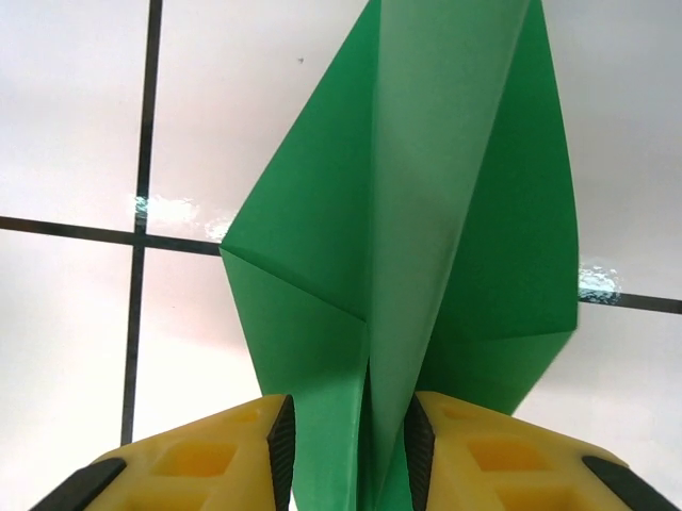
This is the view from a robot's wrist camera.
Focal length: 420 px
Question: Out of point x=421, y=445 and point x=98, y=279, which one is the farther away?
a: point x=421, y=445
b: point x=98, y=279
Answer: b

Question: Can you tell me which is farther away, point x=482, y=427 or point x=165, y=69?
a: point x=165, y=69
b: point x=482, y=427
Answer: a

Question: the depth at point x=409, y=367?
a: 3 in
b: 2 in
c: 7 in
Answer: a

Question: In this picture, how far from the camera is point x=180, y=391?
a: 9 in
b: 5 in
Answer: b

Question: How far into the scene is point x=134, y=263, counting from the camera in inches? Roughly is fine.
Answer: 5 in

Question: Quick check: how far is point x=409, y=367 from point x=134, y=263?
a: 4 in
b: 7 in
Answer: a

